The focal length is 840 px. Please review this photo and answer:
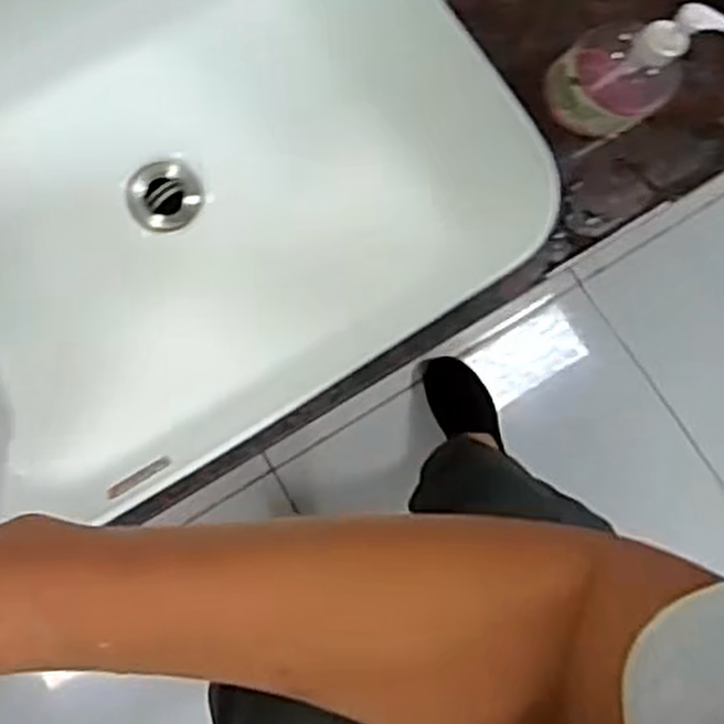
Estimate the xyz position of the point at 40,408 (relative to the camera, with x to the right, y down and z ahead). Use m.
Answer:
(-0.243, 0.036, 0.624)

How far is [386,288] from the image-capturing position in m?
0.677

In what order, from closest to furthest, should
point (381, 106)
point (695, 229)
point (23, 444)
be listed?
point (23, 444) → point (381, 106) → point (695, 229)

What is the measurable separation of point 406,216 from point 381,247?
3.1 cm

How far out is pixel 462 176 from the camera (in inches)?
25.95

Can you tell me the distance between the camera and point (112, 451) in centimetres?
63.6

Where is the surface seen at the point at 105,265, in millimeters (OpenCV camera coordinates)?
(-212, -79, 676)

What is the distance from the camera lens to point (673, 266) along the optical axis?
1596mm

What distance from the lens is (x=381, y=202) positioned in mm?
683

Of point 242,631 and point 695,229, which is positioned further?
point 695,229

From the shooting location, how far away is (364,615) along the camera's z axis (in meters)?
0.309

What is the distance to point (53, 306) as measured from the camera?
25.61 inches

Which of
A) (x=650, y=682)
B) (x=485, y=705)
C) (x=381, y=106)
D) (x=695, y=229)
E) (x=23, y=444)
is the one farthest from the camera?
(x=695, y=229)

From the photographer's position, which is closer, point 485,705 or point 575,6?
point 485,705

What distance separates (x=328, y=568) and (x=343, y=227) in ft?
1.394

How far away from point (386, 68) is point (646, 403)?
1.039 metres

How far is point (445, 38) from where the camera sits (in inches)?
25.26

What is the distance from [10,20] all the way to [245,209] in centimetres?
25.4

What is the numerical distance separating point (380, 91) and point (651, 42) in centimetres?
21.1

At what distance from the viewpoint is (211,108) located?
2.260ft

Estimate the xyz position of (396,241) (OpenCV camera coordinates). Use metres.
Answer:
(0.024, -0.097, 0.678)

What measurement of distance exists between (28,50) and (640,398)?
1.214 m
